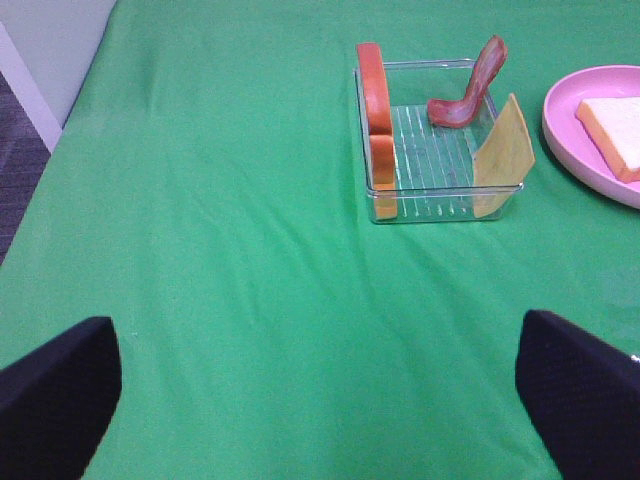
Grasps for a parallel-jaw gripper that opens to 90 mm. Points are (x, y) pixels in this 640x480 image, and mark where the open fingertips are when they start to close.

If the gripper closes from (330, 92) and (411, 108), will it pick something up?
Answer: Yes

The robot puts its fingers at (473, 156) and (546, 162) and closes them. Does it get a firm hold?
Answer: Yes

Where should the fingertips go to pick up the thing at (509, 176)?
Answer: [[352, 126], [400, 119]]

